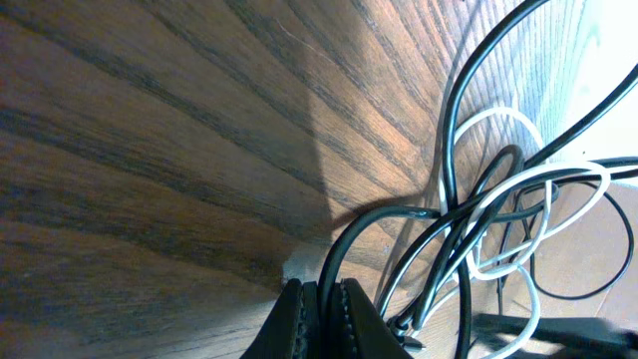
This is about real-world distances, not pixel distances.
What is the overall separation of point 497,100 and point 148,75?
17.0 cm

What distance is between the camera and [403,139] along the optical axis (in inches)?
4.48

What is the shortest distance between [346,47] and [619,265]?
1057 mm

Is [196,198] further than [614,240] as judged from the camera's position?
No

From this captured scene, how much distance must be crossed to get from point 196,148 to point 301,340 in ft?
0.15

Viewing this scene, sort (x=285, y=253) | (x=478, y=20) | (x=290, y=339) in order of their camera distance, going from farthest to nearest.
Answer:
(x=478, y=20), (x=285, y=253), (x=290, y=339)

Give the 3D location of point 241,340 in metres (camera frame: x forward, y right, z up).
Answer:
(0.091, -0.023, -0.045)

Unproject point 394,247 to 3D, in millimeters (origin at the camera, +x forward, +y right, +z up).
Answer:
(139, 31, -29)

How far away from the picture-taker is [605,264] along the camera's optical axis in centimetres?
81.5

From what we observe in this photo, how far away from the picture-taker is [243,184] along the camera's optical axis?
0.07 metres

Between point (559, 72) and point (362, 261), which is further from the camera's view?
point (559, 72)

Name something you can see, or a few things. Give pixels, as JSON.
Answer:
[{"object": "black cable", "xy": [337, 253]}]

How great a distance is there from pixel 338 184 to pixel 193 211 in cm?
4.4

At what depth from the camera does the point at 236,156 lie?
6.7cm

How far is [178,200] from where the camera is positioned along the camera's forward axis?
0.06m

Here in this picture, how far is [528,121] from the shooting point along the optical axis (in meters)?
0.23

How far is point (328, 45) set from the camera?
2.88 inches

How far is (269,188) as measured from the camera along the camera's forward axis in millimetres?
77
